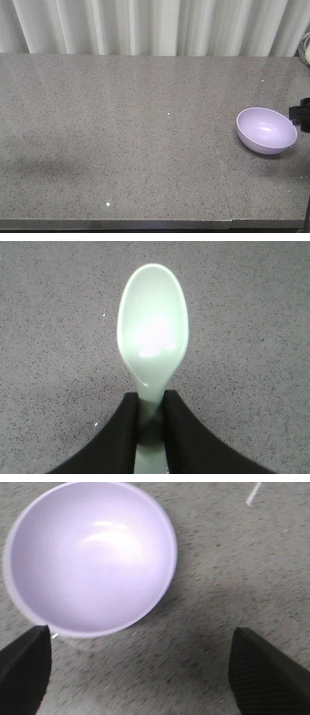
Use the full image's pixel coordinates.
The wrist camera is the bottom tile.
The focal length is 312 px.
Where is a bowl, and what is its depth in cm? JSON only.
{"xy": [90, 556], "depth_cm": 29.5}
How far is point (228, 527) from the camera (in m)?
0.32
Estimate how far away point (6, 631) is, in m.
0.28
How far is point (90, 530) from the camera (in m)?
0.29
